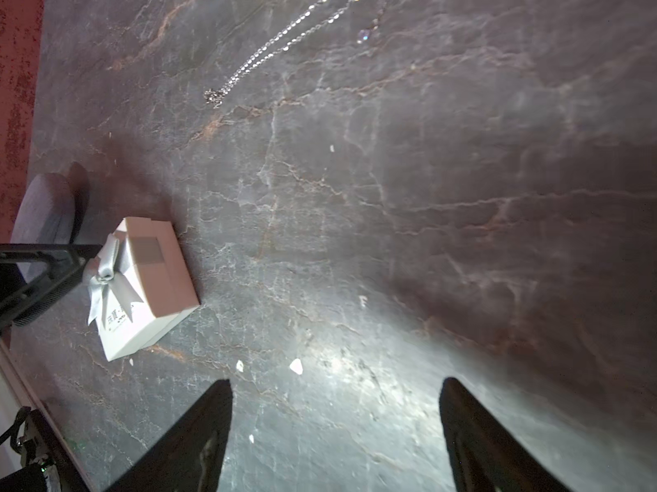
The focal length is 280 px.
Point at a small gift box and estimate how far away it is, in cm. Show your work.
Pixel: (143, 296)
Opposite edges: (90, 299), (185, 266)
Size in pixels = sqrt((185 - 90)^2 + (299 - 266)^2) = 101 px
Physical size ≈ 7.2 cm
Distance = focal length * physical size / size in pixels = 280 * 7.2 / 101 = 20.0 cm
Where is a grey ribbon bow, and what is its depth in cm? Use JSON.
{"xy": [104, 279], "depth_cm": 19.7}
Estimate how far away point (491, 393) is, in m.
0.117
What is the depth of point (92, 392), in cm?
29.6
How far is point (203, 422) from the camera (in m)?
0.075
